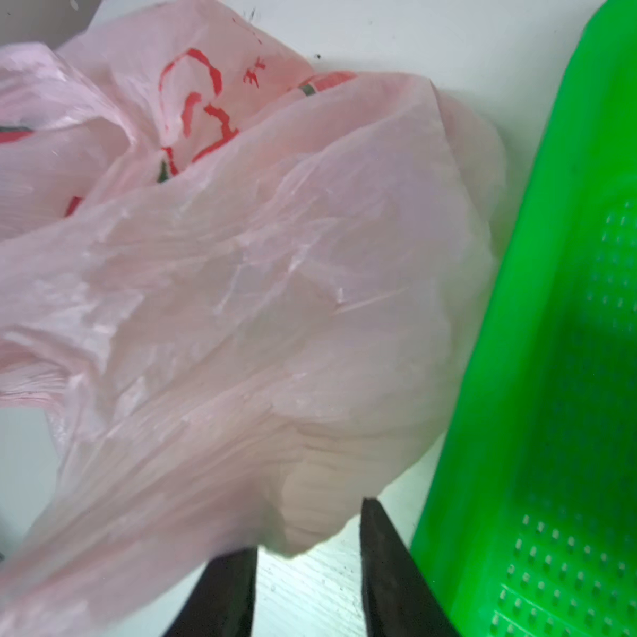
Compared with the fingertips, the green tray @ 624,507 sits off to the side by 15.1 cm right.
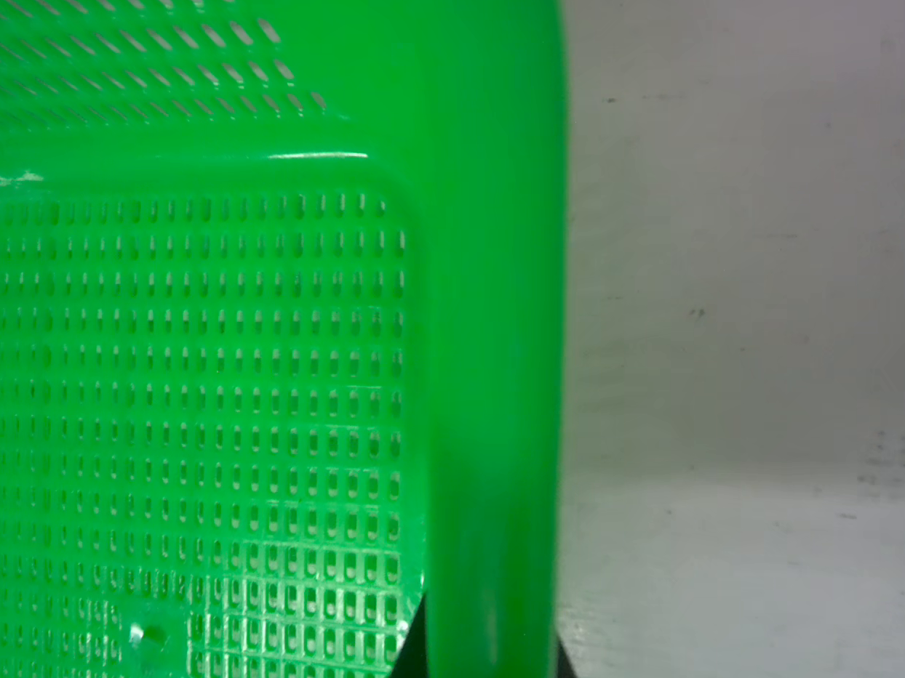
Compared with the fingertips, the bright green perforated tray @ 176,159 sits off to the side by 9.8 cm left.
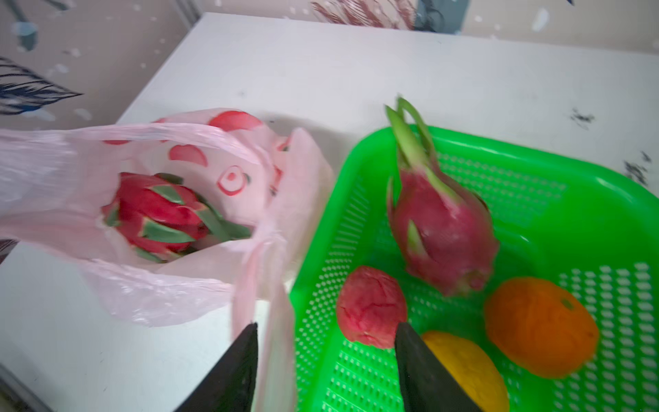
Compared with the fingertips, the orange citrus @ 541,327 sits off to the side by 17.1 cm right.
